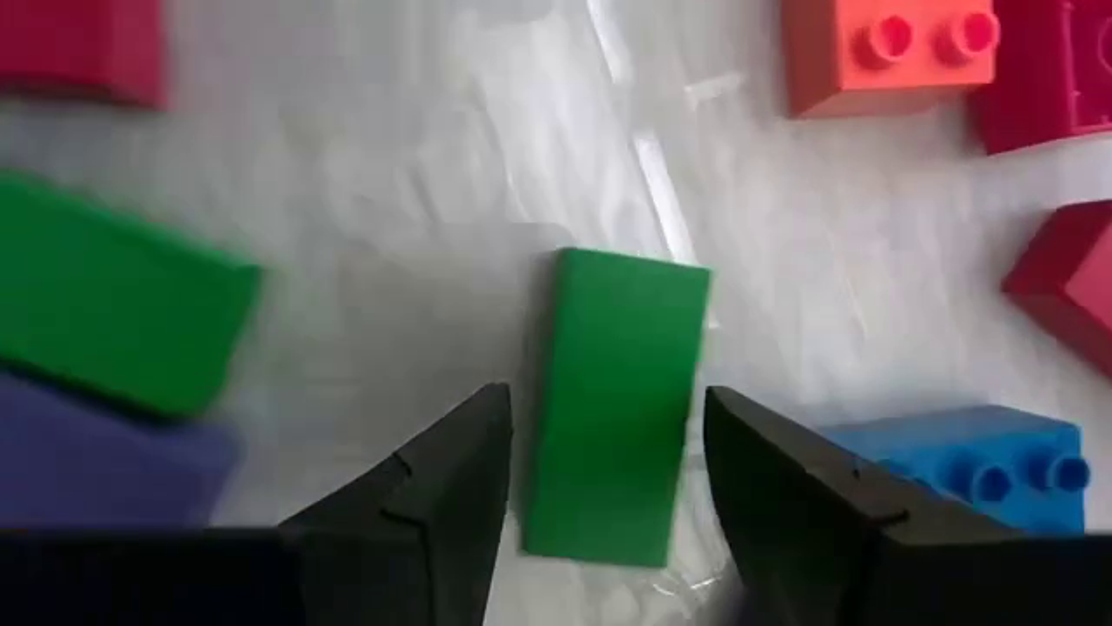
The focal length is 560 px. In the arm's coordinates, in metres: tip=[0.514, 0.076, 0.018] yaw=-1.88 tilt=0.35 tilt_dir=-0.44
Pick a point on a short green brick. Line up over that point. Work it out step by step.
Short green brick: pixel (612, 400)
Where the gripper would land: (607, 403)
Error right in the picture ≈ 0.001 m
Error up in the picture ≈ 0.000 m
Picture right, in the arm's axes = (cos(yaw), sin(yaw)) = (cos(-1.88), sin(-1.88)) = (-0.304, -0.953)
Picture up, in the arm's axes = (-sin(yaw), cos(yaw)) = (0.953, -0.304)
Move = error right · picture right + error up · picture up = 0.001 · (-0.304, -0.953) + 0.000 · (0.953, -0.304) = (0.000, -0.001) m
New position = tip + move = (0.514, 0.076) + (0.000, -0.001) = (0.514, 0.075) m
Distance to move = √(0.000² + (-0.001)²) = 0.001 m
Already lined up (within 0.02 m)? 0.001 < 0.02, so yes
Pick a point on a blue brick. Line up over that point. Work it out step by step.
Blue brick: pixel (947, 461)
Where the gripper would land: (607, 403)
Error right in the picture ≈ 0.071 m
Error up in the picture ≈ -0.013 m
Picture right, in the arm's axes = (cos(yaw), sin(yaw)) = (cos(-1.88), sin(-1.88)) = (-0.304, -0.953)
Picture up, in the arm's axes = (-sin(yaw), cos(yaw)) = (0.953, -0.304)
Move = error right · picture right + error up · picture up = 0.071 · (-0.304, -0.953) + (-0.013) · (0.953, -0.304) = (-0.034, -0.064) m
New position = tip + move = (0.514, 0.076) + (-0.034, -0.064) = (0.480, 0.012) m
Distance to move = √((-0.034)² + (-0.064)²) = 0.072 m
Already lined up (within 0.02 m)? 0.072 ≥ 0.02, so no
